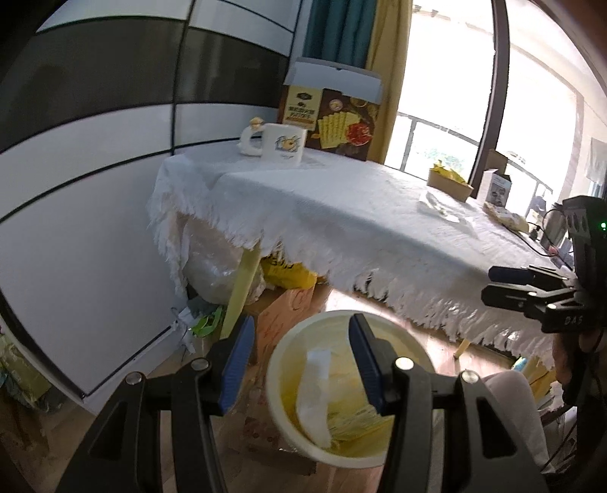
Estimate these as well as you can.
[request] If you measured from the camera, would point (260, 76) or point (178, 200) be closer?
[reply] Point (178, 200) is closer to the camera.
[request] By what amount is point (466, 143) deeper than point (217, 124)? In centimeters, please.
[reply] Estimated 108.4 cm.
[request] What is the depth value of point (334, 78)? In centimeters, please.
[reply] Around 65.7 cm.
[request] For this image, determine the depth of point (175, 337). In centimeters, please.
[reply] 76.8 cm.
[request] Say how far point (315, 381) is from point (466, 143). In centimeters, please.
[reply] That's roughly 254.3 cm.
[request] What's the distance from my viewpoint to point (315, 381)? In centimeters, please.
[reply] About 32.4 cm from the camera.
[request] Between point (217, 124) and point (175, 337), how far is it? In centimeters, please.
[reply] They're about 77.2 cm apart.
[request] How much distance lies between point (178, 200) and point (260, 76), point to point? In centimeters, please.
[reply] It comes to 59.9 cm.
